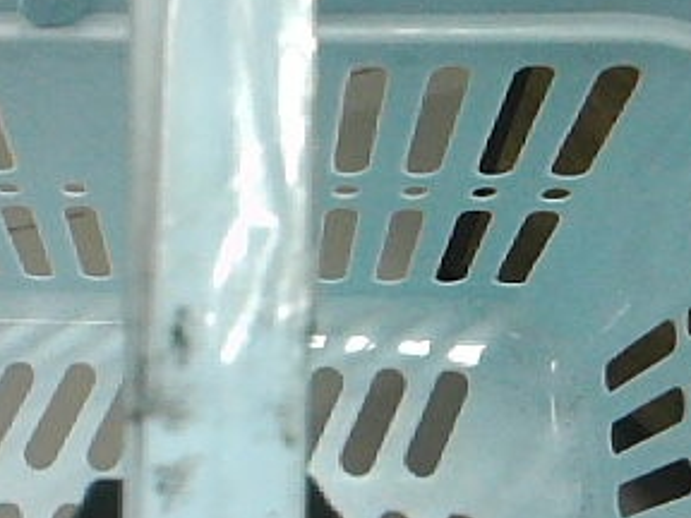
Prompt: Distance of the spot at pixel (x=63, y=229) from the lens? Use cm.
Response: ~30.9 centimeters

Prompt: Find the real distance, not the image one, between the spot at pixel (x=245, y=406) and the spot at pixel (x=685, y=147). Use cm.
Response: ~19.3 centimeters

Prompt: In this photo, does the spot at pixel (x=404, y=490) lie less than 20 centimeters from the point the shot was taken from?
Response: nope

